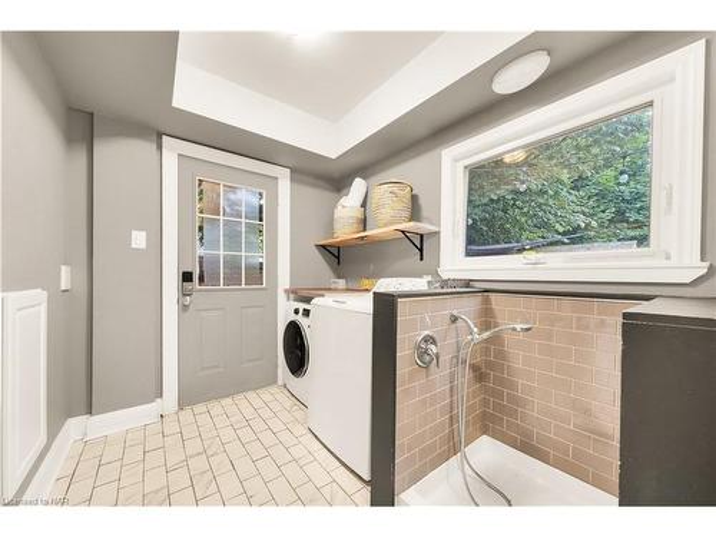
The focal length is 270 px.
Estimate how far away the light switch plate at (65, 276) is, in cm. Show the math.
Opposite edges: (65, 264), (65, 291)
Actual size ≈ 15.4 cm
Size in the image = 291 - 264 = 27 px
Distance = focal length · actual size / size in the image = 270 · 15.4 / 27 = 154.0 cm
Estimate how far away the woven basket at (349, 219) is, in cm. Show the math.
Opposite edges: (333, 221), (364, 221)
Actual size ≈ 28.1 cm
Size in the image = 364 - 333 = 31 px
Distance = focal length · actual size / size in the image = 270 · 28.1 / 31 = 244.7 cm
